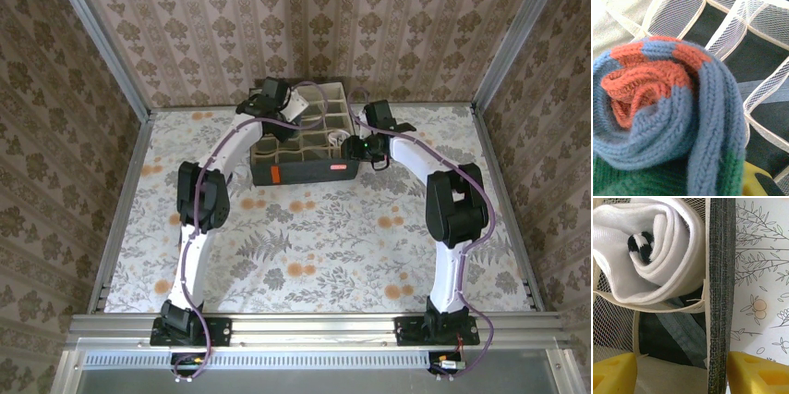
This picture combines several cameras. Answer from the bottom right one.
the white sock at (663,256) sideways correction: left 0.009 meters
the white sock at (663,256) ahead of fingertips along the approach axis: 0.024 meters
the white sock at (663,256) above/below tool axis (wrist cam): up 0.047 meters
